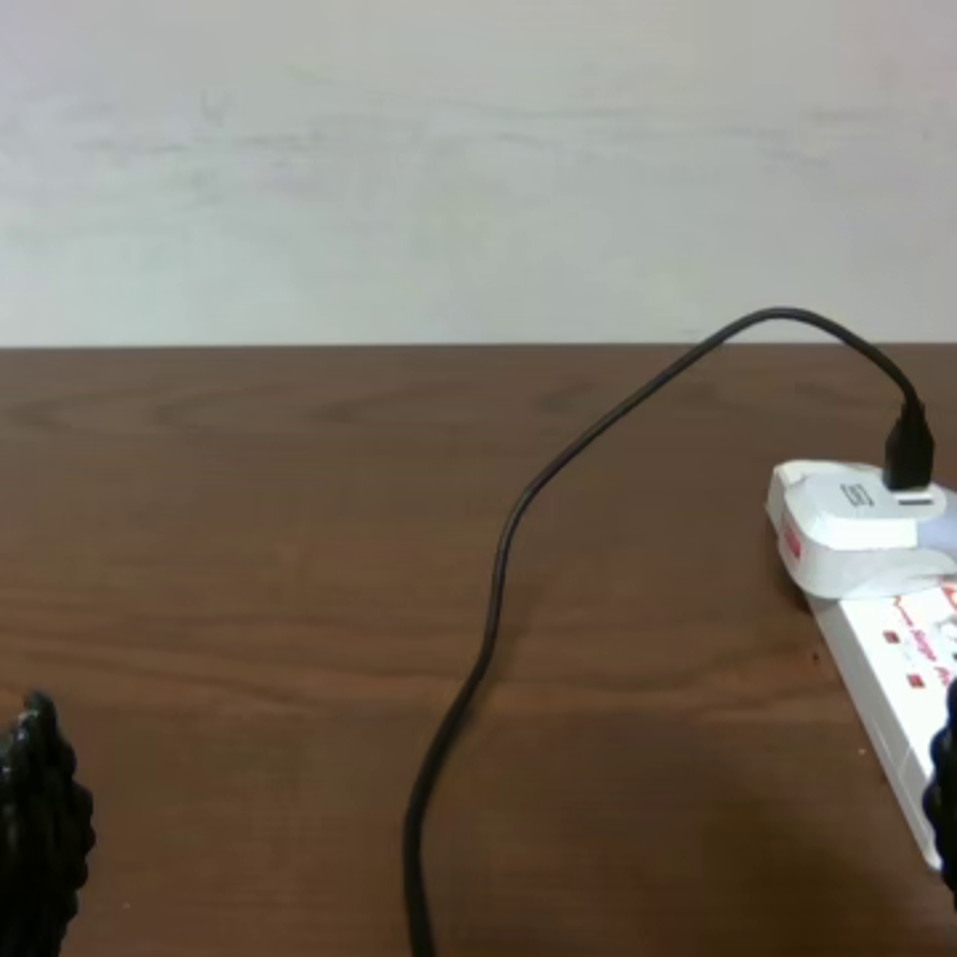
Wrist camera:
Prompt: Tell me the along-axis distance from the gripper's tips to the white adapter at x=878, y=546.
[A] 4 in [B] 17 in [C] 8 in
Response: [C]

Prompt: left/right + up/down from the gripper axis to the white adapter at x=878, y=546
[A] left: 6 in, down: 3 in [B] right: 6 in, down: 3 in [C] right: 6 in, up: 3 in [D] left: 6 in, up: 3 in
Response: [B]

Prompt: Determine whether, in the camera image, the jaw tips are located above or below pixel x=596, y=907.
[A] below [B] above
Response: [B]

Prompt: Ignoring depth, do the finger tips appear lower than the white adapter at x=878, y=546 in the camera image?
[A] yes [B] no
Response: [A]

